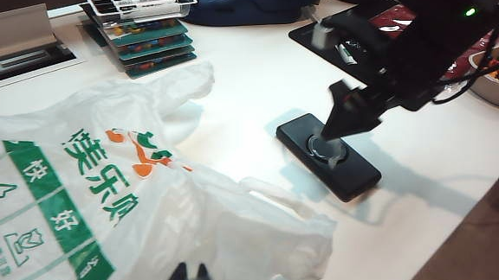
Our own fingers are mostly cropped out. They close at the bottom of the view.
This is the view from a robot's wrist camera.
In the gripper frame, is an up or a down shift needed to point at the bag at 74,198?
Move down.
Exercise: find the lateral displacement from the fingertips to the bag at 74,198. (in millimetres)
Approximately 108 millimetres left.
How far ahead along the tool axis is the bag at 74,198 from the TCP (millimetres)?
Approx. 165 millimetres.
